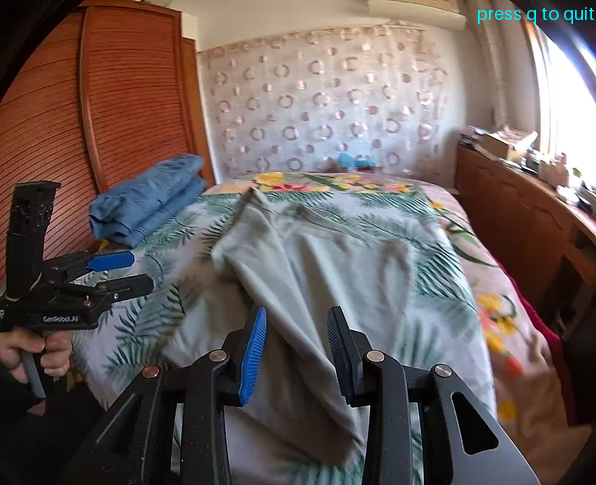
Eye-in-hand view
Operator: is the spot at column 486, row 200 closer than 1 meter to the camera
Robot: No.
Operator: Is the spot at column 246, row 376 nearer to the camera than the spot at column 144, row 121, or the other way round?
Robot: spot at column 246, row 376
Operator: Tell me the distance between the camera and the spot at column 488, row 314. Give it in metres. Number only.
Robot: 0.47
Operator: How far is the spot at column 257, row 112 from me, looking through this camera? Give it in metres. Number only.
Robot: 2.11
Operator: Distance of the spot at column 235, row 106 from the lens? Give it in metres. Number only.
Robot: 2.10
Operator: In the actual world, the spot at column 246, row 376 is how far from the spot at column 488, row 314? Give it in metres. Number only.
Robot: 0.65
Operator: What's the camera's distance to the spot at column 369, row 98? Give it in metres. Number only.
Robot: 1.83
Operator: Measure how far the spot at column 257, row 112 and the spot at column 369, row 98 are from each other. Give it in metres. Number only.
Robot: 1.09
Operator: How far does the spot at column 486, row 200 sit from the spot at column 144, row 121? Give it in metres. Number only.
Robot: 2.27
